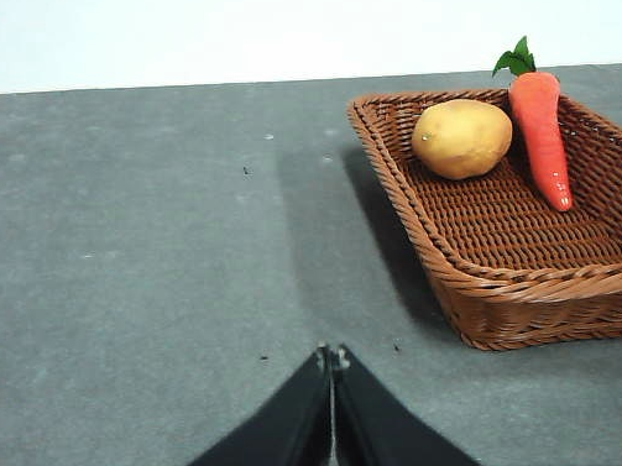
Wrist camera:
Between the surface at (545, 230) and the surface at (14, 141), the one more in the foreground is the surface at (545, 230).
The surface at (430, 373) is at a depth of 28.6 cm.
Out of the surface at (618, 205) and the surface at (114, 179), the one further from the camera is the surface at (114, 179).
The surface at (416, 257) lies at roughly 37.6 cm from the camera.
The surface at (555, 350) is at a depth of 29.8 cm.
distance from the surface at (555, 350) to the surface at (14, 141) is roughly 51.9 cm
